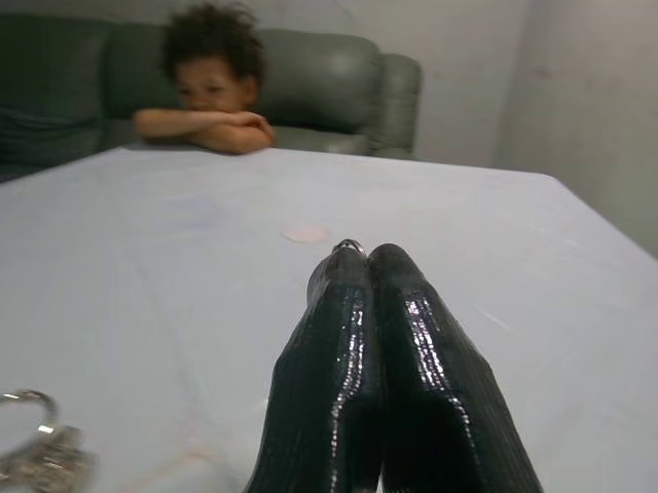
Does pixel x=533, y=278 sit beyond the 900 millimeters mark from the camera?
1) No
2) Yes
1) No
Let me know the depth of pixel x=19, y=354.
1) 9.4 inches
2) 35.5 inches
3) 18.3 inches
1) 9.4 inches
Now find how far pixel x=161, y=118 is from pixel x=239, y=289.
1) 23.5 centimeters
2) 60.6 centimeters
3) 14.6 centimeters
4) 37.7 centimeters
2) 60.6 centimeters
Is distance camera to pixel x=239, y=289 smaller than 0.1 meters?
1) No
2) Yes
1) No
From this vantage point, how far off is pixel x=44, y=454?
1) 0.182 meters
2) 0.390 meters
1) 0.182 meters
